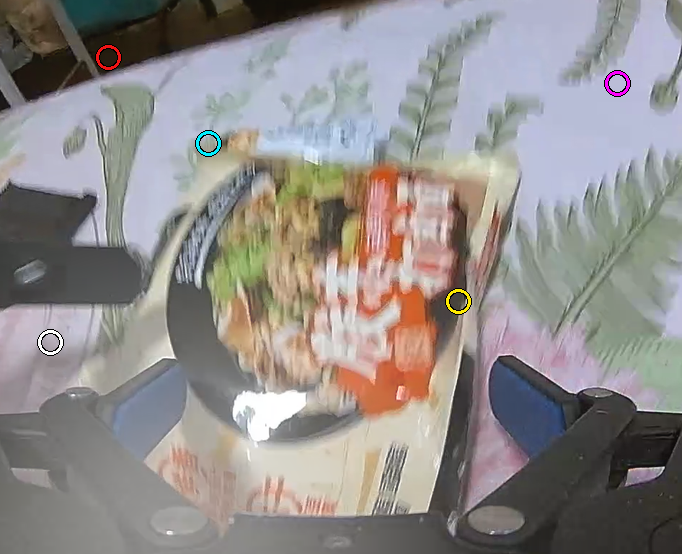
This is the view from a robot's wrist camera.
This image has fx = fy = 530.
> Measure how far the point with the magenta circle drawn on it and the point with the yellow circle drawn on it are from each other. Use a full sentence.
A string stretched from the point with the magenta circle drawn on it to the point with the yellow circle drawn on it would measure 17.4cm.
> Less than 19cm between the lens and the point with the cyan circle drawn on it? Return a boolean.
False
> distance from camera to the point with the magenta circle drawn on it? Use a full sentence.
From the viewpoint of this photo, the point with the magenta circle drawn on it is 24.3cm away.
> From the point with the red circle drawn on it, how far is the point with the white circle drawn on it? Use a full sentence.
The point with the red circle drawn on it and the point with the white circle drawn on it are 134.0cm apart.
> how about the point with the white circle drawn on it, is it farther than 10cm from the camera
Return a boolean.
True
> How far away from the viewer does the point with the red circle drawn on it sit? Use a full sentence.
The camera sees the point with the red circle drawn on it at a depth of 131.1cm.
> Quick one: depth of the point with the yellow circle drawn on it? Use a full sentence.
The estimated depth of the point with the yellow circle drawn on it from the camera is 16.3cm.
